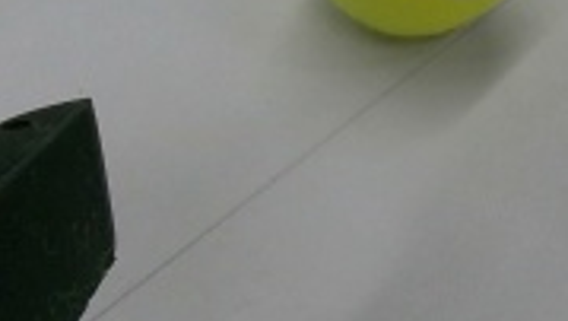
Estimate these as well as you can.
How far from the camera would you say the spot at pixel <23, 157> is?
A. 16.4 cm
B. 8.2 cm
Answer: B.
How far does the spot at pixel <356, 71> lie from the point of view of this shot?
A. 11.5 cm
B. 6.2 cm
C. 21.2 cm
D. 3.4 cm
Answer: C.
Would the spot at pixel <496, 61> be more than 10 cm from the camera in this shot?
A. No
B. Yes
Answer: B.
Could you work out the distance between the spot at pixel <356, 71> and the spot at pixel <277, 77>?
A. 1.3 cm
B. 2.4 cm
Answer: B.
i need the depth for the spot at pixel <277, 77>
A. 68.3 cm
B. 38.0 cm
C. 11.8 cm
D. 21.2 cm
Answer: D.
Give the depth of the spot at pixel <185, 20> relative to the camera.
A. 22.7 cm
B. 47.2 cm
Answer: A.
